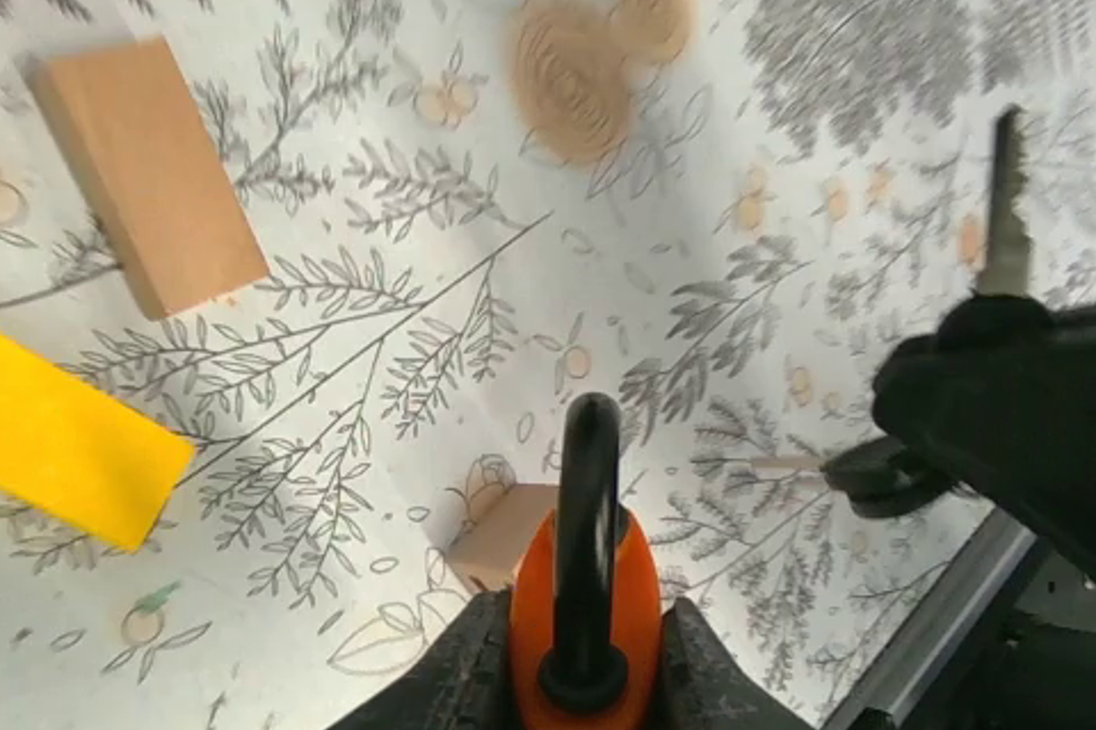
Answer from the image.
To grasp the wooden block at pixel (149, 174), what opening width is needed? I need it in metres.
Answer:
0.027
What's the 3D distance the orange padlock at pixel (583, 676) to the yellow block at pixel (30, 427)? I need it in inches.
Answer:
4.9
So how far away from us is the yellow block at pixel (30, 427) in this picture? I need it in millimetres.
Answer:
179
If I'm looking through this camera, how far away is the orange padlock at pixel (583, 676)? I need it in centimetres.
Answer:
11.5
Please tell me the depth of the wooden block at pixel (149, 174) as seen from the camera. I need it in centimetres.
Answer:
19.1
